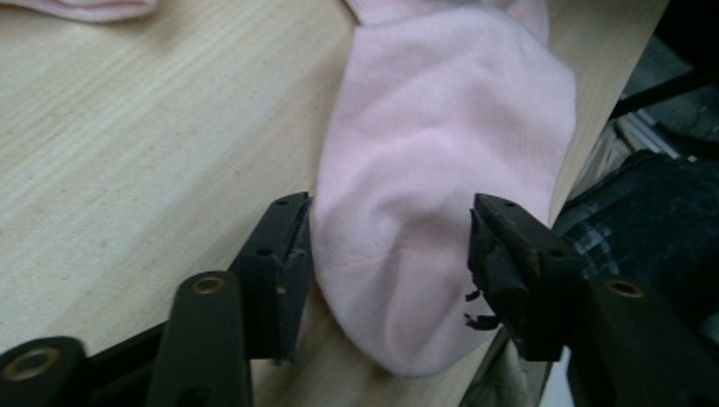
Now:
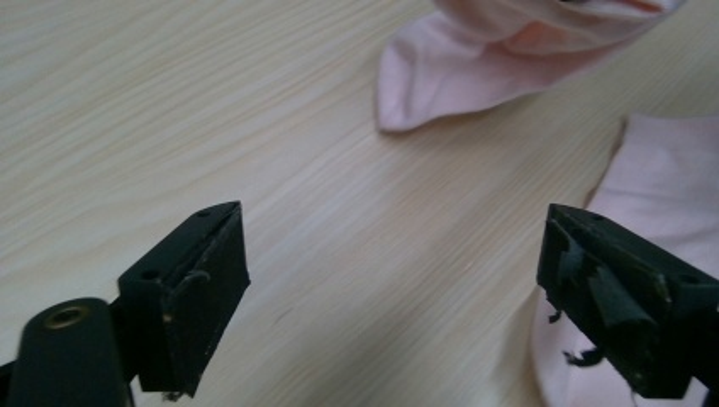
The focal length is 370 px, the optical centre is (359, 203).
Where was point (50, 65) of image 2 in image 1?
out of view
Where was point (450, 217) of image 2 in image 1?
[35, 65]
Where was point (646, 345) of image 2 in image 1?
on the gripper
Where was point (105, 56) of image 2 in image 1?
out of view
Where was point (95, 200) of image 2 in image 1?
out of view
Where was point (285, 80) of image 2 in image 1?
out of view
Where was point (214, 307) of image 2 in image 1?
on the gripper
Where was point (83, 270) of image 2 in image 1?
out of view
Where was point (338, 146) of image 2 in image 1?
out of view
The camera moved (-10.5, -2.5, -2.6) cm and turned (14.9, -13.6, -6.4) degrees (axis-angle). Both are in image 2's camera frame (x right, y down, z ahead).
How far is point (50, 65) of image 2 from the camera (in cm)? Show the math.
In image 1: out of view, so can't triangulate
Estimated depth ≈ 18.9 cm
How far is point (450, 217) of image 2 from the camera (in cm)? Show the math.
In image 1: (35, 65)
Lens distortion: small
Corrected for the turn = (35, 65) rotated by (-14.9, 13.6, 6.4) degrees = (188, 155)
Parallax in x = 188 − 450 = -262 px
Pixels from centre = 188 − 359 = -171 px
Depth = (focal length × move right − pixels from centre × move ahead) ÷ parallax = (370 × (-10.5) − (-171) × (-2.6)) ÷ (-262) = (-3885 − 444.6) ÷ (-262) = -4329.6 ÷ (-262) = 16.5 cm
